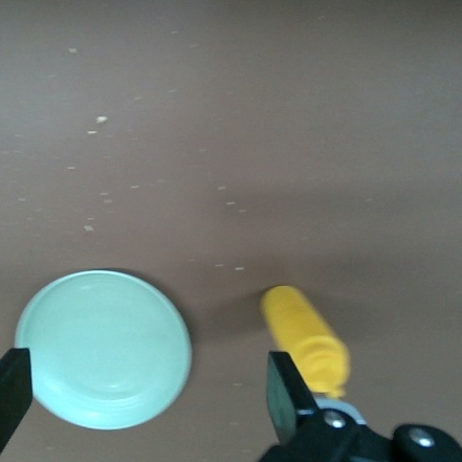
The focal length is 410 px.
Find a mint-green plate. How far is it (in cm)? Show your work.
Location: (107, 338)
Edges: (78, 273), (133, 424)
Apparent span = √((133 − 78)² + (424 − 273)²) = 161 px
True span ≈ 19.6 cm
Depth = focal length × true span ÷ apparent span = 410 × 19.6 ÷ 161 = 49.9 cm
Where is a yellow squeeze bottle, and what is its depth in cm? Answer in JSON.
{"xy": [300, 330], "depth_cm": 36.2}
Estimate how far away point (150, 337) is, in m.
0.482
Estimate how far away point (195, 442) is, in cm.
51.2
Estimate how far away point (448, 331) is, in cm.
47.5
